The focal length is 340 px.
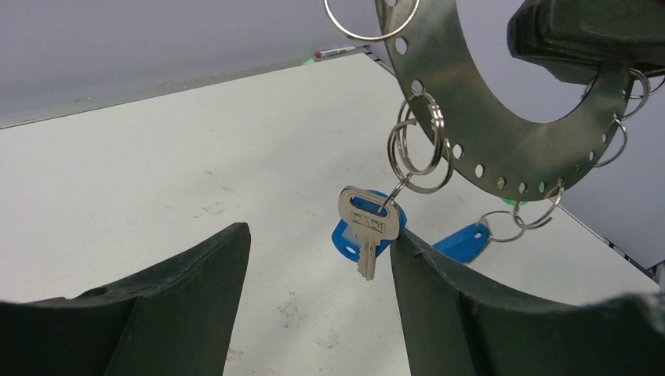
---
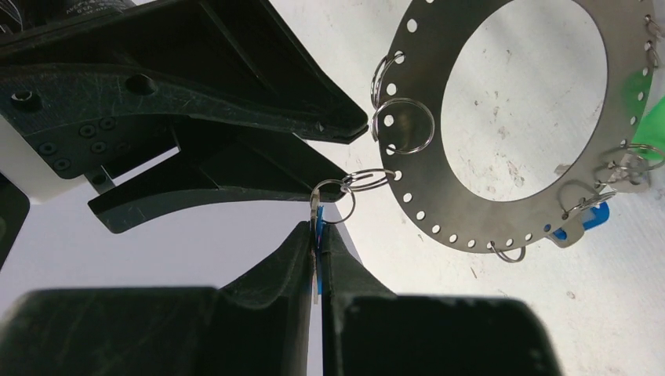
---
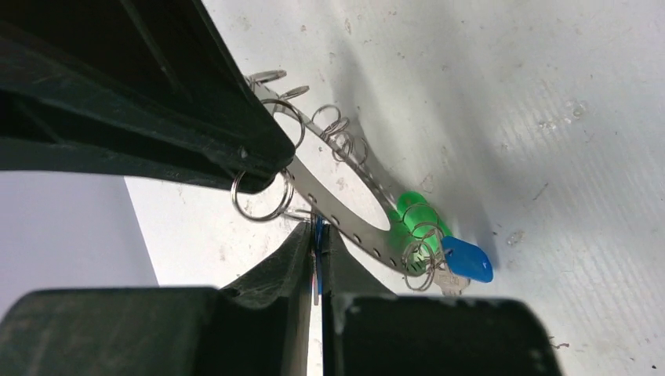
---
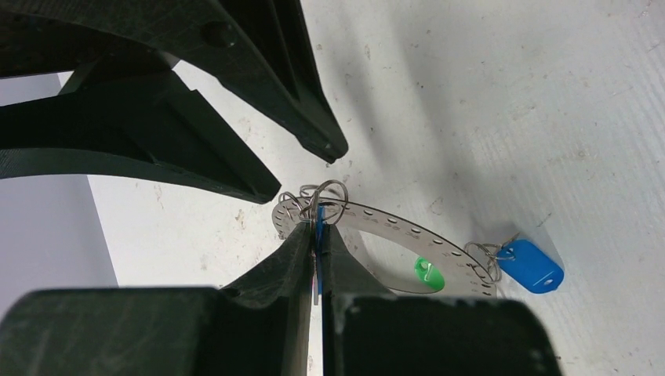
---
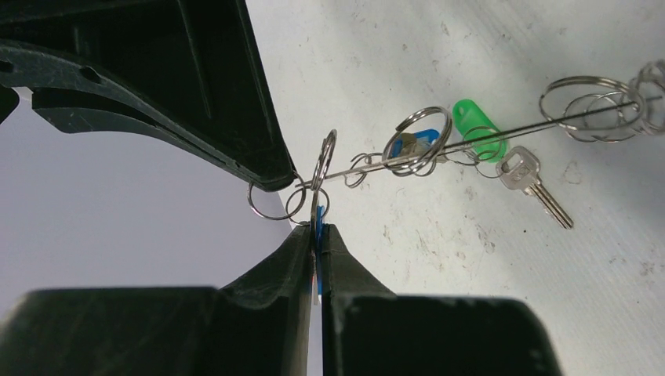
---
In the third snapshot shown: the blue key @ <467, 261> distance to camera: 19 centimetres
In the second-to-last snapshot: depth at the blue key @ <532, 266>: 20 centimetres
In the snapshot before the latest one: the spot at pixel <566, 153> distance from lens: 19 centimetres
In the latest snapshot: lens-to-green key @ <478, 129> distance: 21 centimetres
